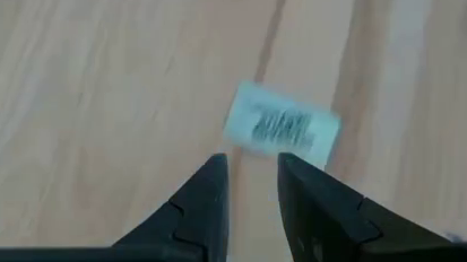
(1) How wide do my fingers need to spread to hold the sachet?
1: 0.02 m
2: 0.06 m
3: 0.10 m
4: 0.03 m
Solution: 4
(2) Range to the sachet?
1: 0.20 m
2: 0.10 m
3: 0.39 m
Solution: 1
